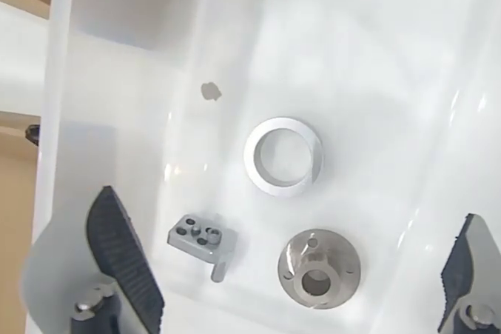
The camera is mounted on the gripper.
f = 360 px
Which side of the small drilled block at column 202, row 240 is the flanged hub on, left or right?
Right
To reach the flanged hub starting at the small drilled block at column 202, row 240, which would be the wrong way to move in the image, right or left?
Left
